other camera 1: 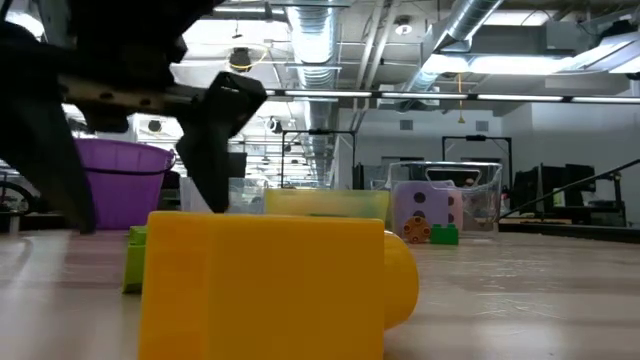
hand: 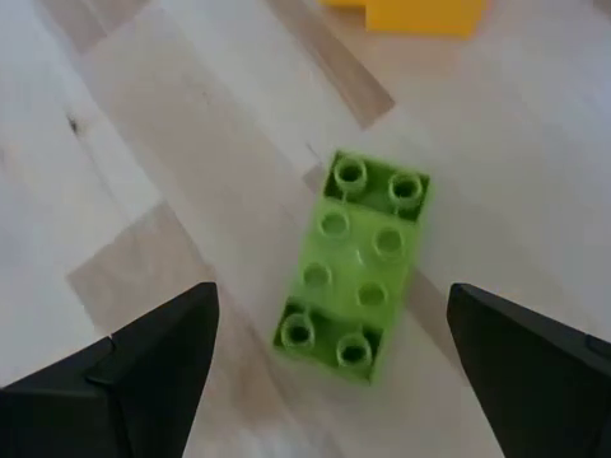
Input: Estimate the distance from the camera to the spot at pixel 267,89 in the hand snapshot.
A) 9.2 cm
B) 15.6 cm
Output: B
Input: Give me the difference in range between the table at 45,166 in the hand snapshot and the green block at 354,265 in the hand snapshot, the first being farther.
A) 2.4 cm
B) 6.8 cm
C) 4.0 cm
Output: C
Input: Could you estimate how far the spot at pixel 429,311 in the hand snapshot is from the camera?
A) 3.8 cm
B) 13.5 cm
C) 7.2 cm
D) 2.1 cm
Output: B
